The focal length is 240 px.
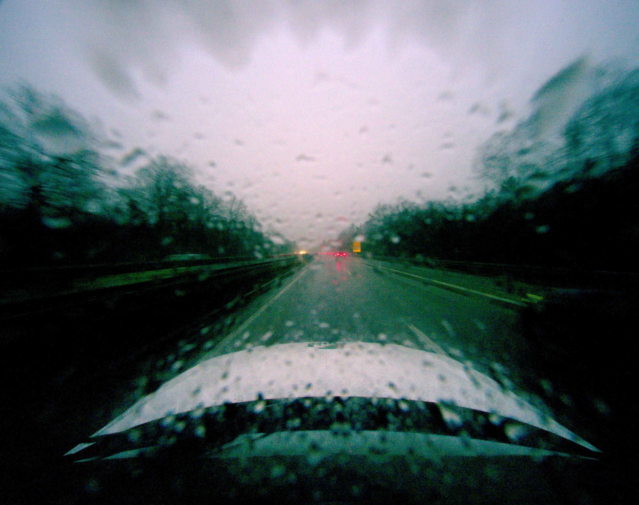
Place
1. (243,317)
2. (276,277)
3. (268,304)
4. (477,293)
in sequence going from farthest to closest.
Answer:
(276,277)
(477,293)
(268,304)
(243,317)

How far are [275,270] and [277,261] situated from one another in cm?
180

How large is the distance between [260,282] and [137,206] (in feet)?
142

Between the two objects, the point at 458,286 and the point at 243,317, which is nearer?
the point at 243,317

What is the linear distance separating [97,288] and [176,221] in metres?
48.1

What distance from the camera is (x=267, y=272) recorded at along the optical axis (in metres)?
16.6

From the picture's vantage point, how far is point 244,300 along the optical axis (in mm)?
7732

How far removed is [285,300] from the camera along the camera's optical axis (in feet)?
24.5

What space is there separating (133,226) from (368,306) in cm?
4977

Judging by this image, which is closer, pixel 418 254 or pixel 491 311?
pixel 491 311

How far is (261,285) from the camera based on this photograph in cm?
1039

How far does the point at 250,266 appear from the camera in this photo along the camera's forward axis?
12.8 m

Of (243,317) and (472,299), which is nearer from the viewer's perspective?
(243,317)

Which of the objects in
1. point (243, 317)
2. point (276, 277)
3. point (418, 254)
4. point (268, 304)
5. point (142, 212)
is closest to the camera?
point (243, 317)

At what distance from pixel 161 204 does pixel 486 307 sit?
175 feet

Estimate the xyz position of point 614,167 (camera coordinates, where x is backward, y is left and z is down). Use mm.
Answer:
(-12640, -15345, -4344)

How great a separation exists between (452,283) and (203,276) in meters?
10.3

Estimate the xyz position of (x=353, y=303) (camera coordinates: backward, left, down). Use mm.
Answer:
(-7163, -894, 1538)

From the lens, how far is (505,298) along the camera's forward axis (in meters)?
7.50

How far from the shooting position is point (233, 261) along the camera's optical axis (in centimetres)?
1031

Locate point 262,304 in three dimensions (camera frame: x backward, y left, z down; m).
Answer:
(-7.05, 1.82, 1.55)

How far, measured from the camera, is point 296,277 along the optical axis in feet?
47.7

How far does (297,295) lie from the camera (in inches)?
339
